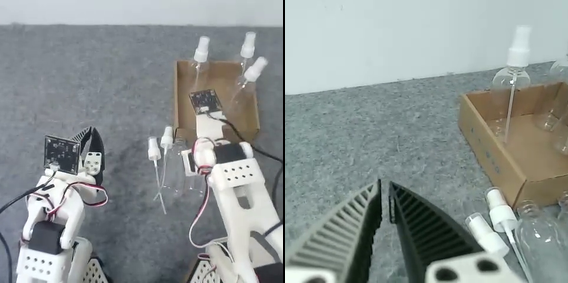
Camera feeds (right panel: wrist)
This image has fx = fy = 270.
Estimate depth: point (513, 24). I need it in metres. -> Seen from the camera, point (513, 24) lies at a depth of 0.49m.
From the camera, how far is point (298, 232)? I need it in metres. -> From the viewpoint of this photo, point (298, 232) is 0.26m away.
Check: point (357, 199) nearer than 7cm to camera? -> No.
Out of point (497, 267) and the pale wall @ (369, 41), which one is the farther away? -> When point (497, 267) and the pale wall @ (369, 41) are compared by camera distance, the farther is the pale wall @ (369, 41).
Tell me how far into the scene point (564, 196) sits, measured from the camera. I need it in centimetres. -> The camera sees point (564, 196) at a depth of 28cm.
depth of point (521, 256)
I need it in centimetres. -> The distance from the camera to point (521, 256) is 25cm.
